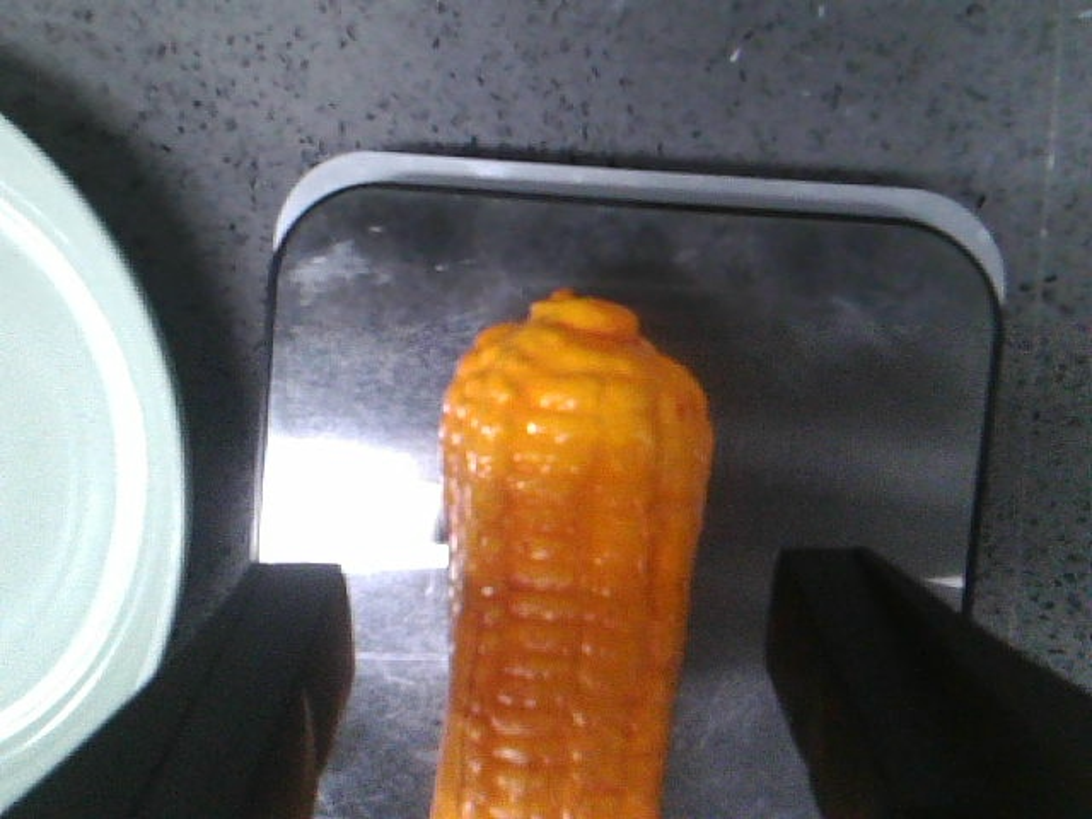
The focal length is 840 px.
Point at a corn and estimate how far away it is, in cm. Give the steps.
Pixel: (574, 563)
Edge pixels: (451, 554), (693, 560)
Span in pixels = √((693 - 451)² + (560 - 554)²) = 242 px
True span ≈ 3.8 cm
Depth = focal length × true span / span in pixels = 840 × 3.8 / 242 = 13.2 cm
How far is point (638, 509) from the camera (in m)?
0.125
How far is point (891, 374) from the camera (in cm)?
15.4
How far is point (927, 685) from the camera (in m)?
0.076
